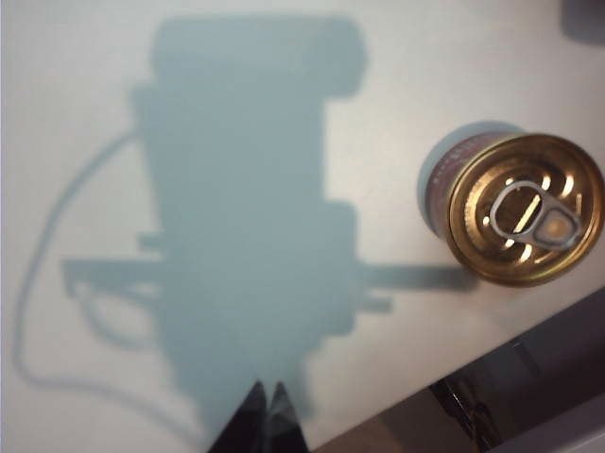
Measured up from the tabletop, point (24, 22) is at 0.0 inches.
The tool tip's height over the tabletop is 4.0 inches.
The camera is 7.2 inches above the tabletop.
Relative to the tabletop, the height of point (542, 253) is 1.3 inches.
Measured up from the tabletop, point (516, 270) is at 1.3 inches.
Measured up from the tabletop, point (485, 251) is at 1.3 inches.
